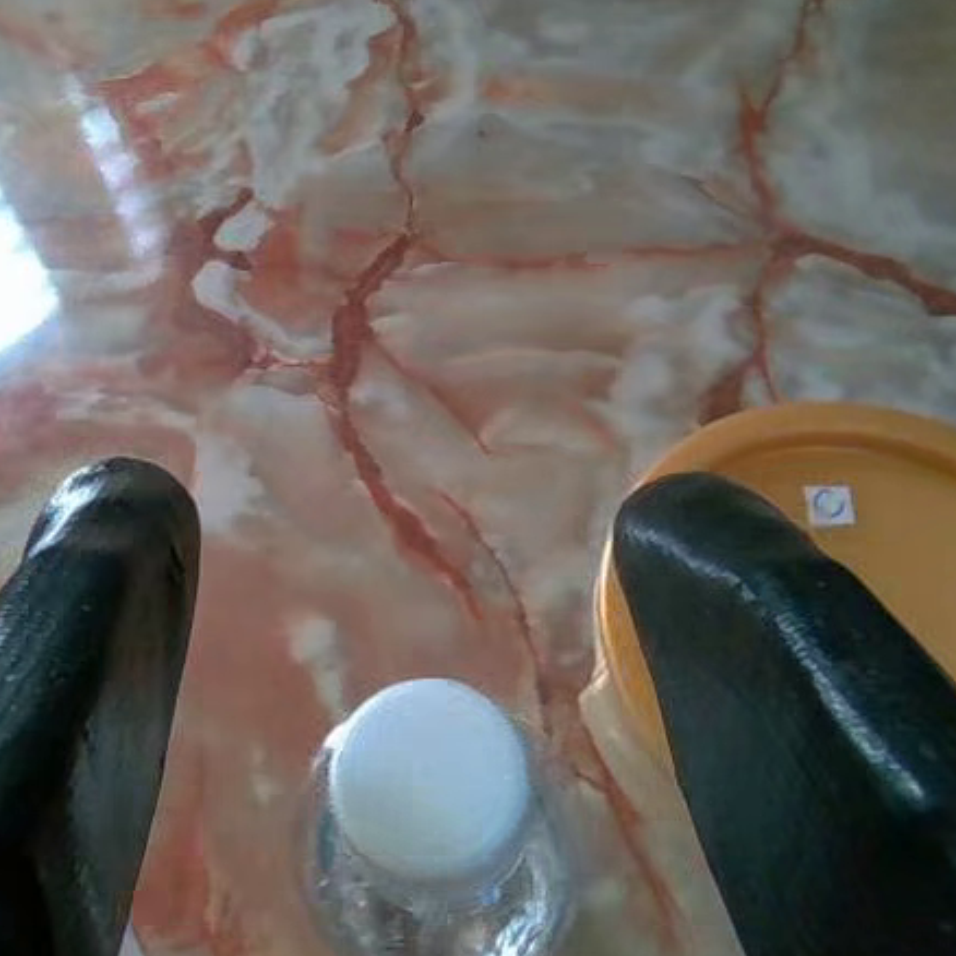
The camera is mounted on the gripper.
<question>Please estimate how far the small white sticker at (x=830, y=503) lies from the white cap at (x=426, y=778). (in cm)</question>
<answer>~16.3 centimeters.</answer>
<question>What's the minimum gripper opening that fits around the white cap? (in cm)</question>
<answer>~2.5 centimeters.</answer>
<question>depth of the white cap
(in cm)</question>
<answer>~11.4 centimeters.</answer>
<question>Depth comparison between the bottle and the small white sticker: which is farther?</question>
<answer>The small white sticker.</answer>
